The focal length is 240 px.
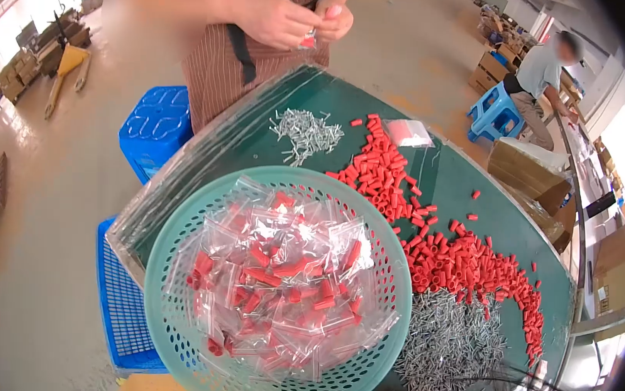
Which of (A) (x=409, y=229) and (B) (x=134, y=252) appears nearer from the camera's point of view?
(B) (x=134, y=252)

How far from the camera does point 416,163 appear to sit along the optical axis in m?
0.432

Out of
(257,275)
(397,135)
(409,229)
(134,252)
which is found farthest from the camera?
(397,135)

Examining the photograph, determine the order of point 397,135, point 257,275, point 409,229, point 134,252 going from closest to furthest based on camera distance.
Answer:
point 257,275, point 134,252, point 409,229, point 397,135

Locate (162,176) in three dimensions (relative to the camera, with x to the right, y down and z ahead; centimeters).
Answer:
(-24.9, -3.4, 33.7)

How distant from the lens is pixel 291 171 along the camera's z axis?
0.265 meters

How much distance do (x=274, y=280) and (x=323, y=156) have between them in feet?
0.770

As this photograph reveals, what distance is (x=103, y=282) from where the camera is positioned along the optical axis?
573mm

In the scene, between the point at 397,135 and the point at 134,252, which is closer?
the point at 134,252

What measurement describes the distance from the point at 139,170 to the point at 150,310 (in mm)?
730

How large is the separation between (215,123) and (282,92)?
15.6 cm

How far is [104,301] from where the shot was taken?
53.4 cm

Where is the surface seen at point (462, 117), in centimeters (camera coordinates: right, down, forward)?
(206.9, -107.2, 265.4)

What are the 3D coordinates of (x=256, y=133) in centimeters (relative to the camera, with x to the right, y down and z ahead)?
(-9.7, -11.1, 40.2)

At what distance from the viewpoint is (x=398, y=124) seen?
0.452m

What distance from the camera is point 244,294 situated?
23.0 cm

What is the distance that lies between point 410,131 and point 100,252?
1043 mm

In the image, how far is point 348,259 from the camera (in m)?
0.256

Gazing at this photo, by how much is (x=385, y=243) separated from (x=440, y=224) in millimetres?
199

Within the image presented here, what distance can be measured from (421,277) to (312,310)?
0.172 m

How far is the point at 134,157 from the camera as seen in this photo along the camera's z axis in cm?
63.8

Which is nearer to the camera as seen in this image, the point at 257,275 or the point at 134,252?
the point at 257,275

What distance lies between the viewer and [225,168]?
0.362 meters
